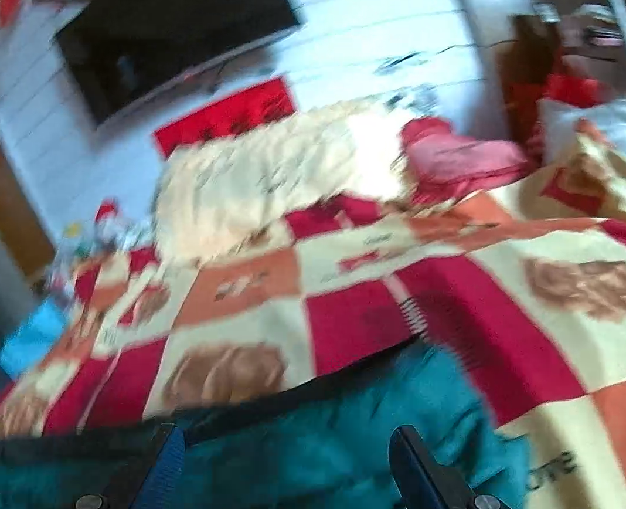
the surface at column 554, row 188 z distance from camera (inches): 24.6
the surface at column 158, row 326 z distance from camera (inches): 25.9
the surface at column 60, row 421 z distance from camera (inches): 18.1
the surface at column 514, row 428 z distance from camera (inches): 9.8
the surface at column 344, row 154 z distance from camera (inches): 39.5
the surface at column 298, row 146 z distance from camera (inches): 40.4
